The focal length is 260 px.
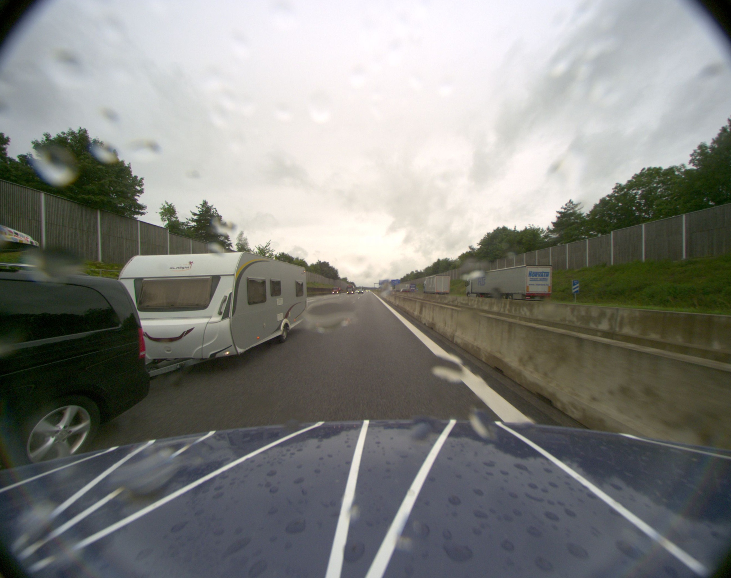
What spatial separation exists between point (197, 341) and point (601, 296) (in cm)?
3893

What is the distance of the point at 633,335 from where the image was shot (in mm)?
6177

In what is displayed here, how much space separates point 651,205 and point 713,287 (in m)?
21.5

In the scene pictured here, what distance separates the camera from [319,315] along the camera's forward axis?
1674cm

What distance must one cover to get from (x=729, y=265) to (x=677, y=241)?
22.9 feet

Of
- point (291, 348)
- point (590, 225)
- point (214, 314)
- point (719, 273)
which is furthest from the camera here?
point (590, 225)

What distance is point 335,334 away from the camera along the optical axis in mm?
9638

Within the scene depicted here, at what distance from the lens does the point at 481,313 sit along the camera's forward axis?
14525 mm

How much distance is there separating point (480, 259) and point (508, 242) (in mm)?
12416

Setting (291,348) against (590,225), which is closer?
(291,348)

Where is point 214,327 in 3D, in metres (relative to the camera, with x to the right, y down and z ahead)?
(-2.87, 0.66, 4.82)

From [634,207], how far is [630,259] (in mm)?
9399

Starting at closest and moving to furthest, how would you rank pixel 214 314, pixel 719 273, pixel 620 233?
pixel 214 314 < pixel 719 273 < pixel 620 233

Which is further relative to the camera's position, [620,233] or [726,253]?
[620,233]

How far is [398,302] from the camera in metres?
21.2

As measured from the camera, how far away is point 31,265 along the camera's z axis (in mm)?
2238

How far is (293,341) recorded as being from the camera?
8.41m

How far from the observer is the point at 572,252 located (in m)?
42.9

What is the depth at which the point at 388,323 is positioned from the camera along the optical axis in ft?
40.6

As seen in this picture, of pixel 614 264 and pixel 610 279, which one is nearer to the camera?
pixel 610 279

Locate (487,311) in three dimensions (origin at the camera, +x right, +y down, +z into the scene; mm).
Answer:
(6498, 1074, 13836)

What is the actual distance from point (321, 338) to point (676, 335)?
8807 millimetres

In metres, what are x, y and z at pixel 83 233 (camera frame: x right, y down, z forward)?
(-24.43, -5.03, 22.14)
